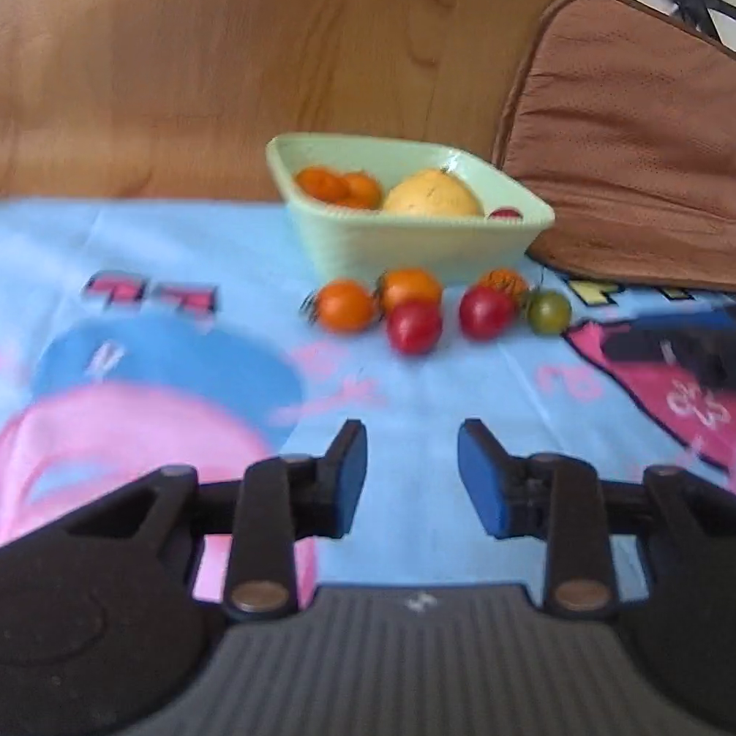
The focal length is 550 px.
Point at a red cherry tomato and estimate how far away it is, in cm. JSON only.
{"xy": [412, 323], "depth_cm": 26.3}
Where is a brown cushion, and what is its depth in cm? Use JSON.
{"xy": [636, 125], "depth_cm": 48.7}
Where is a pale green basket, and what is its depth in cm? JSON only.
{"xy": [347, 243], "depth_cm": 29.6}
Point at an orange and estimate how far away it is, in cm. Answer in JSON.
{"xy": [323, 184], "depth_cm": 36.5}
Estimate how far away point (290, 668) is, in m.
0.047
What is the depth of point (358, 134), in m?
0.448
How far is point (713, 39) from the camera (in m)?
0.459
